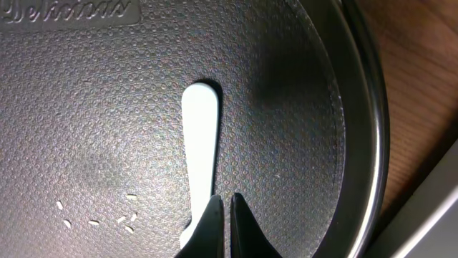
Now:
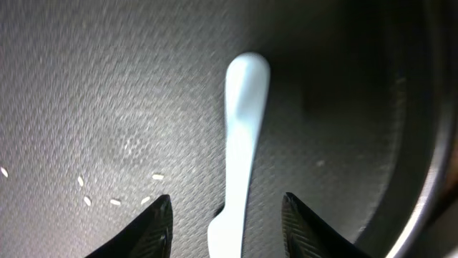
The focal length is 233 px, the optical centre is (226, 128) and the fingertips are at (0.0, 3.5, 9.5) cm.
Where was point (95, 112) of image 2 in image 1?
[69, 141]
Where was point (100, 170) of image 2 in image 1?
[77, 194]
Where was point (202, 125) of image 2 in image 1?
[167, 147]
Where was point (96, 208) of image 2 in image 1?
[76, 230]
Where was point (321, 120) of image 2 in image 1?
[273, 137]
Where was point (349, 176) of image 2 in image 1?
[305, 186]
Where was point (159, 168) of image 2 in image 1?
[131, 189]
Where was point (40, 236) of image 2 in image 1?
out of view
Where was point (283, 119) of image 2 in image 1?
[238, 136]
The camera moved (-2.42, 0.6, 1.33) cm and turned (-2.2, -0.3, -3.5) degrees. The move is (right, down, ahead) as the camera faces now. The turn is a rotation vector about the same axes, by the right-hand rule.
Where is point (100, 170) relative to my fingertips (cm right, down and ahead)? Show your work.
Match in image 1: (77, 194)
Lens distortion: small
Corrected for the turn = (77, 194) rotated by (2.2, 0.3, 3.5) degrees = (77, 175)
Disparity in x = 77 − 100 = -23 px
Pixels from centre = 77 − 226 = -149 px
Depth = (focal length × move right − pixels from centre × move ahead) / disparity = (233 × (-2.42) − (-149) × 1.33) / (-23) = (-563.86 − (-198.17)) / (-23) = -365.69 / (-23) = 15.9 cm
Right of the camera = (x − centre x) × depth / focal length = (100 − 226) × 15.9 / 233 = -8.6 cm
Down from the camera = (y − centre y) × depth / focal length = (170 − 128) × 15.9 / 233 = 2.9 cm
Offset = (right, down, depth) − fingertips = (-8.6, 2.9, 15.9) − (0.0, 3.5, 9.5) = (-8.6, -0.6, 6.4) cm
Would the fingertips close on that exact spot? no
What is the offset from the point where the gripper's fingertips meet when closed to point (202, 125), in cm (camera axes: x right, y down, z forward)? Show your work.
Match in image 1: (167, 147)
Lens distortion: small
Corrected for the turn = (167, 147) rotated by (2.2, 0.3, 3.5) degrees = (168, 134)
Disparity in x = 168 − 202 = -34 px
Pixels from centre = 168 − 226 = -58 px
Depth = (focal length × move right − pixels from centre × move ahead) / disparity = (233 × (-2.42) − (-58) × 1.33) / (-34) = (-563.86 − (-77.14)) / (-34) = -486.72 / (-34) = 14.3 cm
Right of the camera = (x − centre x) × depth / focal length = (202 − 226) × 14.3 / 233 = -1.5 cm
Down from the camera = (y − centre y) × depth / focal length = (125 − 128) × 14.3 / 233 = -0.2 cm
Offset = (right, down, depth) − fingertips = (-1.5, -0.2, 14.3) − (0.0, 3.5, 9.5) = (-1.5, -3.7, 4.8) cm
Would the fingertips close on that exact spot? no
